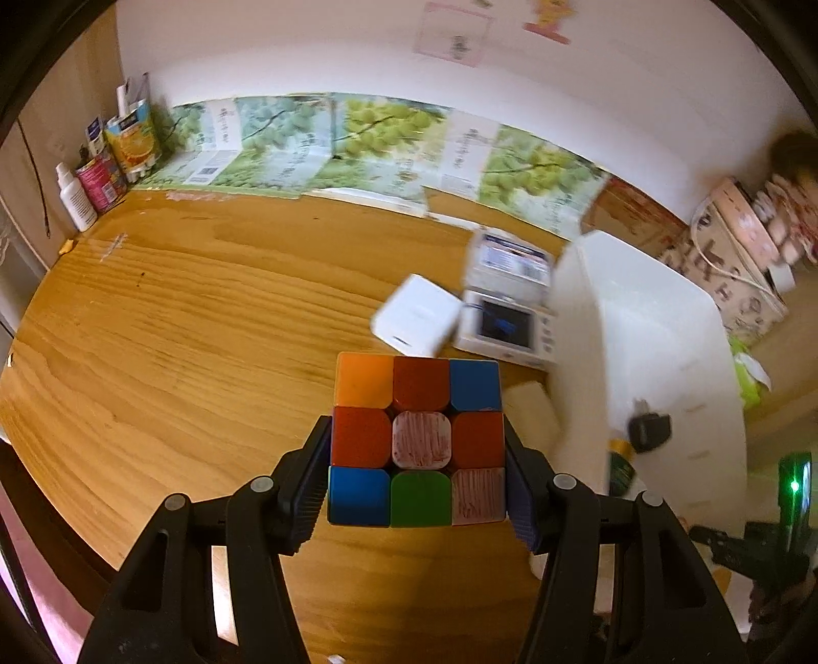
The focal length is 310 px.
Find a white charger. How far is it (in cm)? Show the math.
Location: (415, 321)
Edges: (396, 348), (438, 286)
Span in the image = √((438 - 396)² + (348 - 286)²) = 75 px
Real span ≈ 6.2 cm
Distance from the camera = focal length × real span / span in the image = 310 × 6.2 / 75 = 25.6 cm
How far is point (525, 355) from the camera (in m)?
0.246
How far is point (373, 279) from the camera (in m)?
0.286
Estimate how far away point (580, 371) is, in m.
0.204
